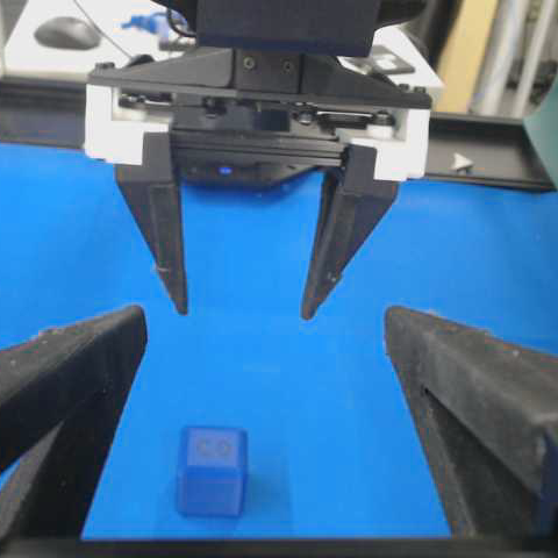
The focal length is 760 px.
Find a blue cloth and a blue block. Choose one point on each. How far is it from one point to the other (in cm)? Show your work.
Blue cloth: pixel (26, 244), depth ≈ 64.7 cm
Blue block: pixel (212, 467), depth ≈ 42.1 cm
Offset across the image ≈ 22.5 cm
Depth offset = 64.7 − 42.1 = 22.6 cm
Distance = √(offset across the image² + depth offset²) = √(22.5² + 22.6²) = 31.9 cm
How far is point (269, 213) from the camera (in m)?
0.73
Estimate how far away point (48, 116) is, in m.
0.86
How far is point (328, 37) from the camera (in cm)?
24.1
